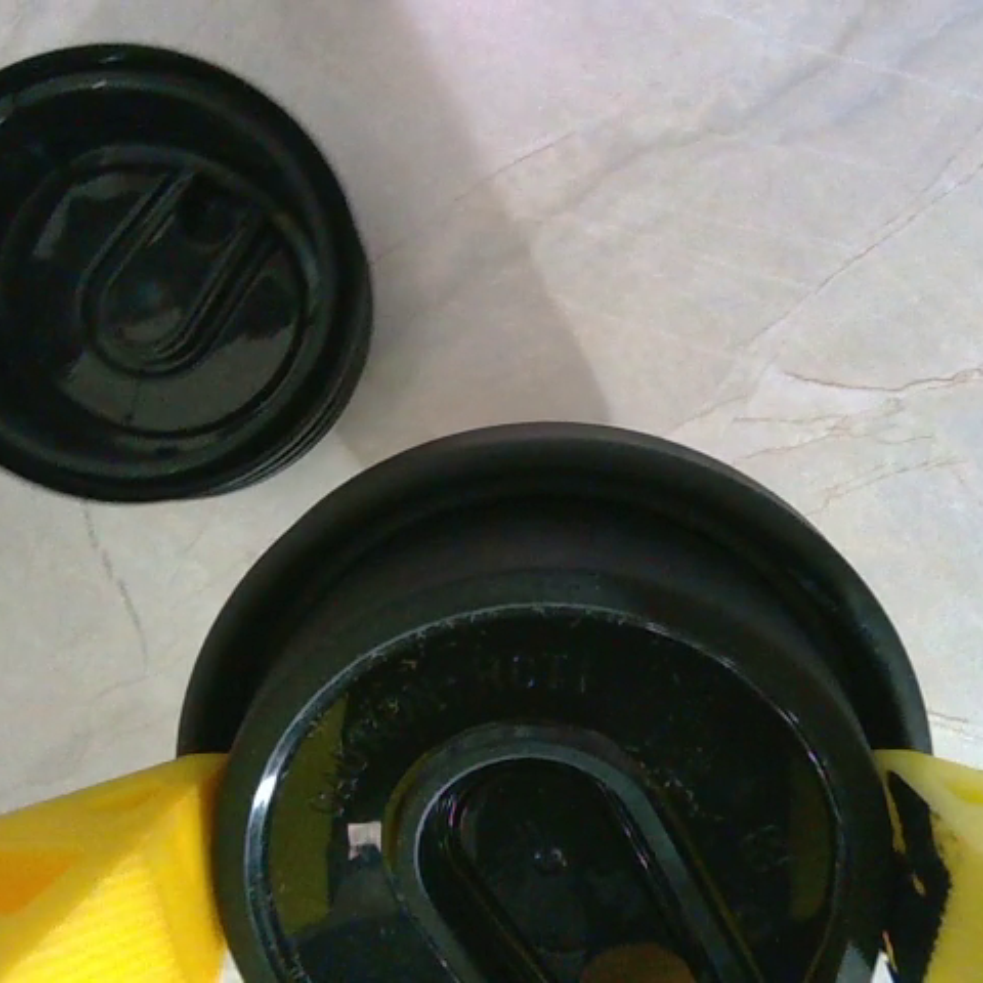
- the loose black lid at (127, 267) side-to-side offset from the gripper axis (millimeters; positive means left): +91
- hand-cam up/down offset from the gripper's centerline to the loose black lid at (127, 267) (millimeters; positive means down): -40
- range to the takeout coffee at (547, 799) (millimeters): 87
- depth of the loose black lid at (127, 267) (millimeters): 173
